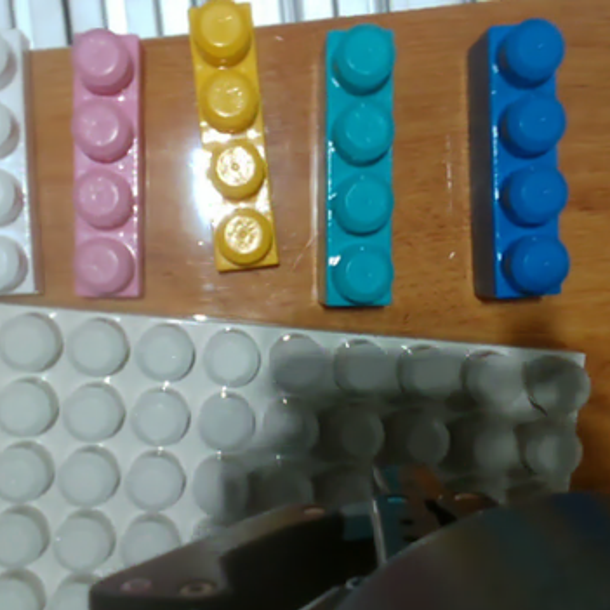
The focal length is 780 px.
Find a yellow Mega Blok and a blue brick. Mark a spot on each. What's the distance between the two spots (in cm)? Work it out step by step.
Yellow Mega Blok: at (221, 28), depth ≈ 36.2 cm
Blue brick: at (518, 185), depth ≈ 35.5 cm
Difference in the image plane ≈ 15.3 cm
Depth difference = 36.2 - 35.5 = 0.7 cm
Straight-line distance = √(difference in the image plane² + depth difference²) = √(15.3² + 0.7²) = 15.3 cm
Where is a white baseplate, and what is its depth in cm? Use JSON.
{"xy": [423, 388], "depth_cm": 37.8}
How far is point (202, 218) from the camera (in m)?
0.404
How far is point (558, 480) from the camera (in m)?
0.388
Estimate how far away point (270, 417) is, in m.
0.382
